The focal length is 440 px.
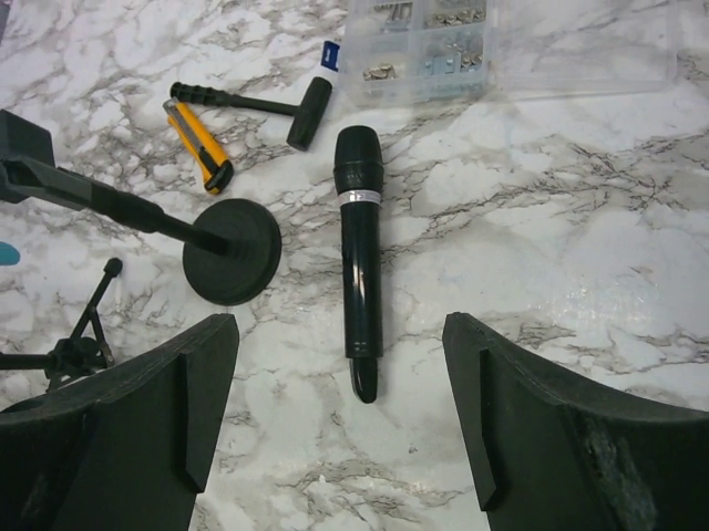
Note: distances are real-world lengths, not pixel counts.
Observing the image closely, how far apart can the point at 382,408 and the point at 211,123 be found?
1.190ft

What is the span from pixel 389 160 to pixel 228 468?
321 millimetres

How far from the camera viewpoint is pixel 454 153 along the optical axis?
1.272 ft

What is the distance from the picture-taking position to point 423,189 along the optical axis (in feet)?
1.28

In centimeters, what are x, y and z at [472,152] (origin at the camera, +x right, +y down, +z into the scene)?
(10.1, -10.2, 38.2)

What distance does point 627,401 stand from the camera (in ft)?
0.24

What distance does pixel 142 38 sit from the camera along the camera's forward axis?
566mm

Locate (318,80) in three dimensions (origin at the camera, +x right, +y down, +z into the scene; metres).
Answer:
(-0.039, -0.187, 0.430)

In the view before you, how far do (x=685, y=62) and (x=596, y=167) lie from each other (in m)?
0.11

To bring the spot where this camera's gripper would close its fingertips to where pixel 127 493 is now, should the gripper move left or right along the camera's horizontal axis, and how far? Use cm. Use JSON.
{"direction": "left", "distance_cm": 3.6}

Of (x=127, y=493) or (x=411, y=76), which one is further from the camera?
(x=411, y=76)

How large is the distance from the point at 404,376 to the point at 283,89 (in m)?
0.33

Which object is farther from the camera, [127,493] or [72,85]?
[72,85]

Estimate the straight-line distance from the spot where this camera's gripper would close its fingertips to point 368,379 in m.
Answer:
0.21

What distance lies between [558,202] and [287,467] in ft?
1.05

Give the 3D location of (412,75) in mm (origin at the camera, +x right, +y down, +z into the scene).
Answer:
(52, -181, 408)

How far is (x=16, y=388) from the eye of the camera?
0.51 metres

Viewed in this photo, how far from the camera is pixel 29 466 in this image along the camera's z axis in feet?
0.18

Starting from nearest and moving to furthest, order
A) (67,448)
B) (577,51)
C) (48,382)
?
(67,448) → (577,51) → (48,382)

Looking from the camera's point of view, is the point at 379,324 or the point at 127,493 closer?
the point at 127,493

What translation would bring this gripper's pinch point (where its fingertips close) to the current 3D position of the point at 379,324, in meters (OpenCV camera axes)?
(0.024, 0.027, 0.207)

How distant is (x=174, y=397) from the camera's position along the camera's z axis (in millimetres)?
99

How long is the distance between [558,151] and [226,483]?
1.355 feet

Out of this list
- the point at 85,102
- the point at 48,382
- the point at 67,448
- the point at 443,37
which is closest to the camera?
the point at 67,448

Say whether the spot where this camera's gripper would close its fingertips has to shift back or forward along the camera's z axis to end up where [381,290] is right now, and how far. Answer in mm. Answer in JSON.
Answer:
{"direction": "forward", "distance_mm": 218}

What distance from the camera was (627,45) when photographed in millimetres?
356

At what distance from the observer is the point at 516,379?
8.6 cm
